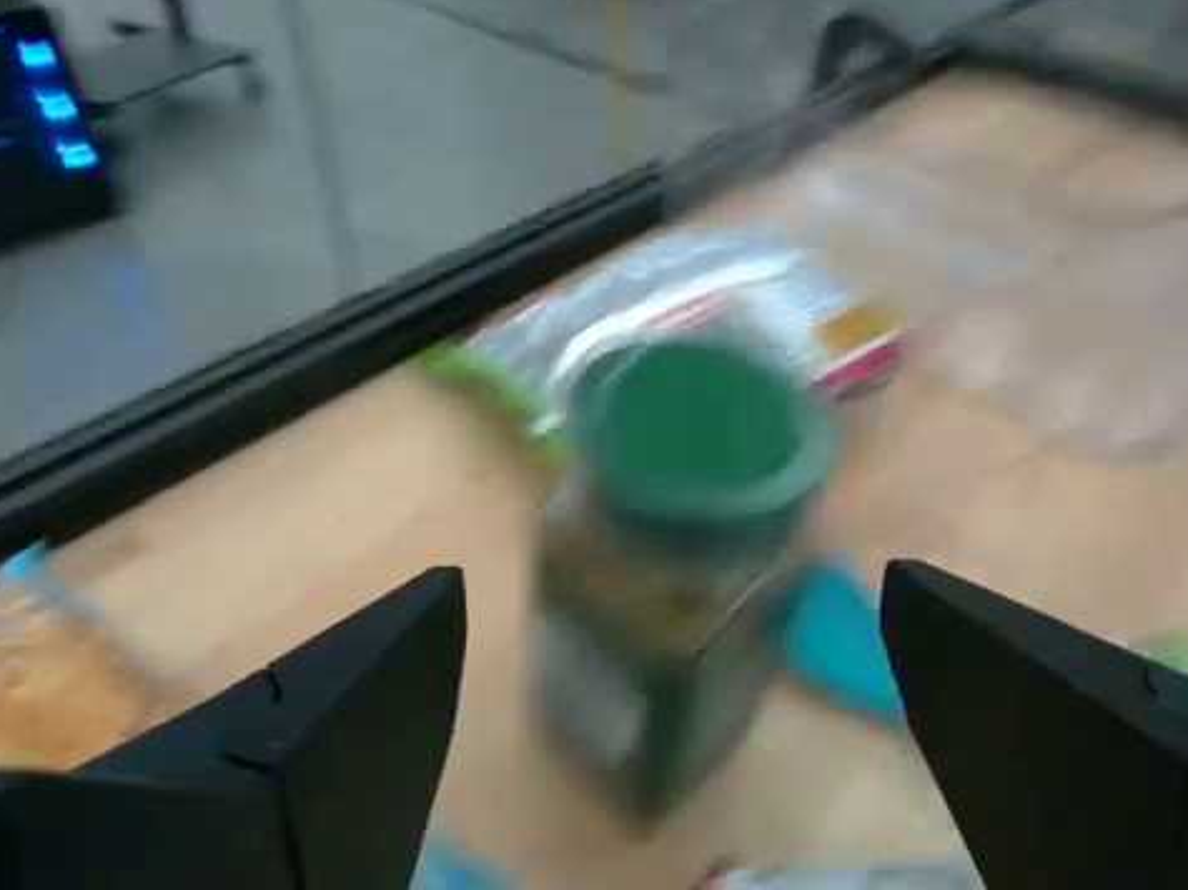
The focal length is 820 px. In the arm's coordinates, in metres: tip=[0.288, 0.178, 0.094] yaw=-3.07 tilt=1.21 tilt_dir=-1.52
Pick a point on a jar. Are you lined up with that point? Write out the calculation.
Jar: at (672, 555)
Spot straight below the gripper: (613, 889)
Gap right in the image ≈ 0.002 m
Gap up in the image ≈ 0.014 m
Image right, in the arm's axes = (cos(yaw), sin(yaw)) = (cos(-3.07), sin(-3.07)) = (-0.997, -0.072)
Image up, in the arm's axes = (-sin(yaw), cos(yaw)) = (0.072, -0.997)
Move = gap right × image right + gap up × image up = 0.002 × (-0.997, -0.072) + 0.014 × (0.072, -0.997) = (-0.001, -0.014) m
Target = tip + move = (0.288, 0.178) + (-0.001, -0.014) = (0.287, 0.164) m
Length of the move = √((-0.001)² + (-0.014)²) = 0.014 m
Lined up (within 0.02 m)? 0.014 < 0.02, so yes
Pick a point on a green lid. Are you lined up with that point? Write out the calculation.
Green lid: at (700, 434)
Spot straight below the gripper: (613, 889)
Gap right in the image ≈ 0.006 m
Gap up in the image ≈ 0.029 m
Image right, in the arm's axes = (cos(yaw), sin(yaw)) = (cos(-3.07), sin(-3.07)) = (-0.997, -0.072)
Image up, in the arm's axes = (-sin(yaw), cos(yaw)) = (0.072, -0.997)
Move = gap right × image right + gap up × image up = 0.006 × (-0.997, -0.072) + 0.029 × (0.072, -0.997) = (-0.004, -0.029) m
Target = tip + move = (0.288, 0.178) + (-0.004, -0.029) = (0.284, 0.149) m
Length of the move = √((-0.004)² + (-0.029)²) = 0.029 m
Lined up (within 0.02 m)? 0.029 ≥ 0.02, so no
